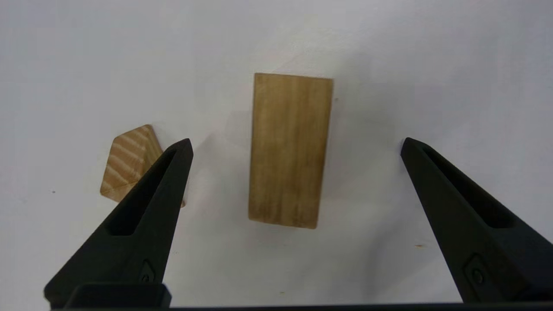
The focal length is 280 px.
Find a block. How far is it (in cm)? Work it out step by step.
Position in the image: (292, 98)
Opposite edges: (281, 224), (294, 76)
Apparent span = sqrt((294 - 281)**2 + (224 - 76)**2) = 149 px
Real span ~ 5.8 cm
Depth = focal length * real span / apparent span = 280 * 5.8 / 149 = 10.9 cm
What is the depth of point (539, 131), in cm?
11.9
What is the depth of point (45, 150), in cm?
16.1
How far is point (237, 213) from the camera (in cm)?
15.2
